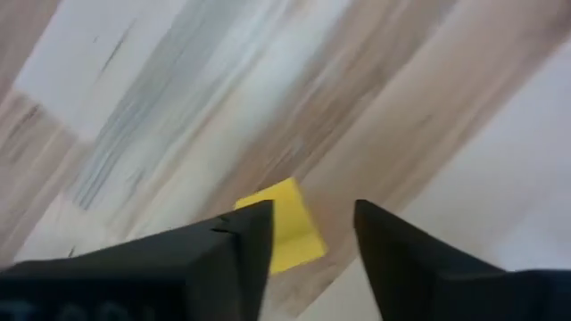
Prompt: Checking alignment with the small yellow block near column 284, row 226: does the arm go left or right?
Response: left

